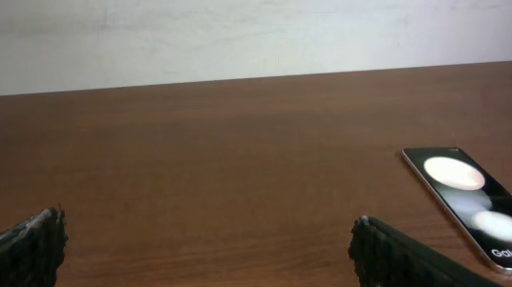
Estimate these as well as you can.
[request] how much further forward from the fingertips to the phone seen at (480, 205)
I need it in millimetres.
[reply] Roughly 170 mm.
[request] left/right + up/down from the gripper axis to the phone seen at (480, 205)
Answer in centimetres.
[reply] It's 26.7 cm right and 13.9 cm down in the gripper's frame.
